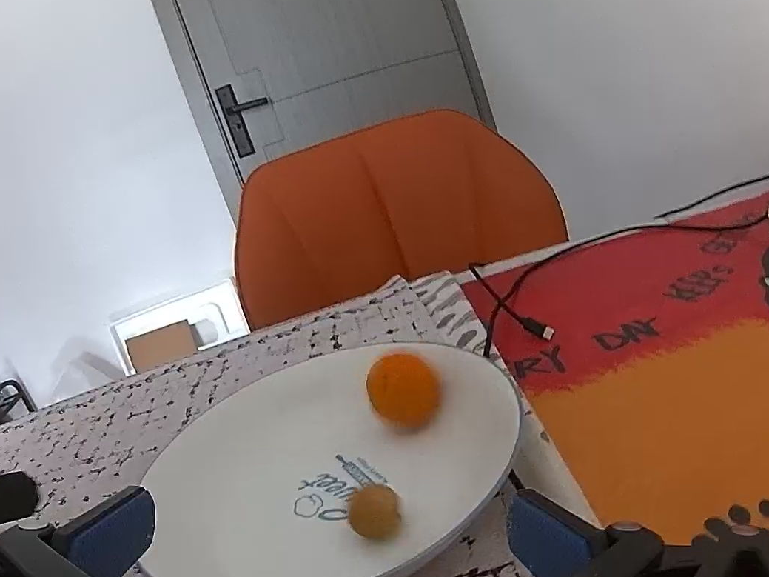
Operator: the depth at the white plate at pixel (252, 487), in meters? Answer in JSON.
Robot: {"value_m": 0.31}
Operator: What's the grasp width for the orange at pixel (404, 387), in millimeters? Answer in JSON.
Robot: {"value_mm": 43}
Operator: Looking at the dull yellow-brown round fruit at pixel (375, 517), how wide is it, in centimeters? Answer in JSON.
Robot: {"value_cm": 2}
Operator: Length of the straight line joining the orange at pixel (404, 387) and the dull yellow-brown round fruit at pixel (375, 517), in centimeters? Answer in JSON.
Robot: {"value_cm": 8}
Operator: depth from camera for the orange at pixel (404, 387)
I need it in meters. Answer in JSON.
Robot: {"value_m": 0.30}
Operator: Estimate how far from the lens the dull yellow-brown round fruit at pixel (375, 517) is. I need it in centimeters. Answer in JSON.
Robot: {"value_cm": 23}
